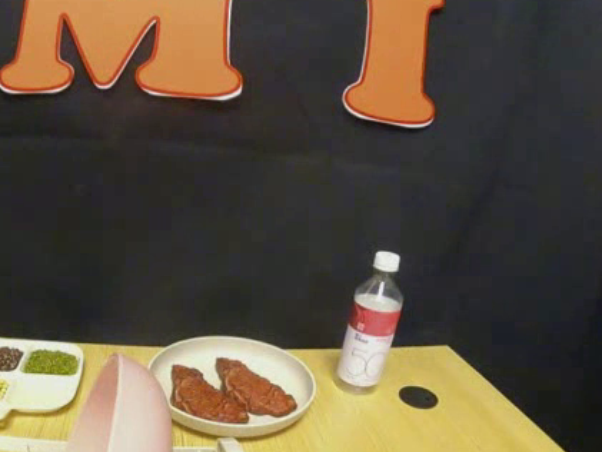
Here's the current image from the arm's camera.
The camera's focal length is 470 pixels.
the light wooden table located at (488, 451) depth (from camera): 42 centimetres
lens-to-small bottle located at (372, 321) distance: 51 centimetres
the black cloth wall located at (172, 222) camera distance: 64 centimetres
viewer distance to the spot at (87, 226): 61 centimetres
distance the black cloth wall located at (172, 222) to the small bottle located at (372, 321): 32 centimetres
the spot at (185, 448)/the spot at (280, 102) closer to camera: the spot at (185, 448)
